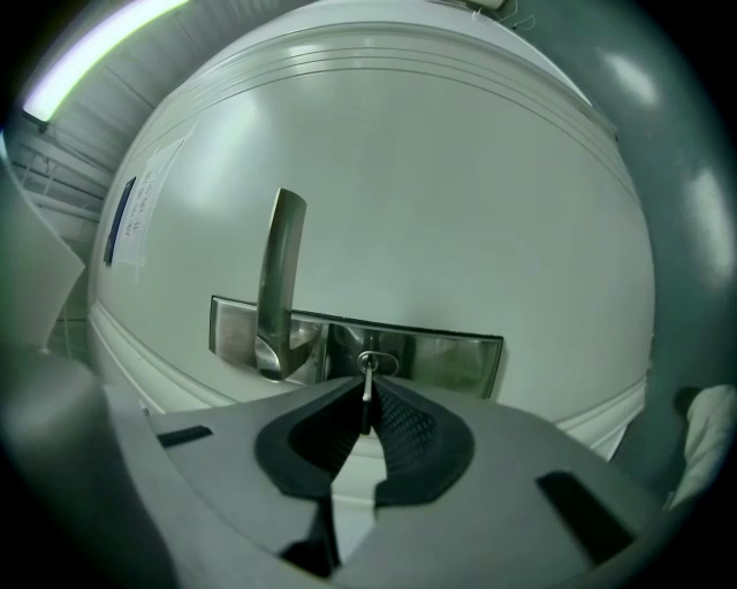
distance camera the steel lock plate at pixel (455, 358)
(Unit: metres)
Maybe 0.144 m.

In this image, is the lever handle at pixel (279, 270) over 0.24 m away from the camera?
no

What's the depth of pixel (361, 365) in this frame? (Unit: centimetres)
About 14.4 cm from the camera.

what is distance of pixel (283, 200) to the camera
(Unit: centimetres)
9.4 cm.

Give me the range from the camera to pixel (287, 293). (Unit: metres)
It's roughly 0.103 m from the lens.

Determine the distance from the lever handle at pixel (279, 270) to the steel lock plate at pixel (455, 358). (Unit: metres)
My estimate is 0.159 m.

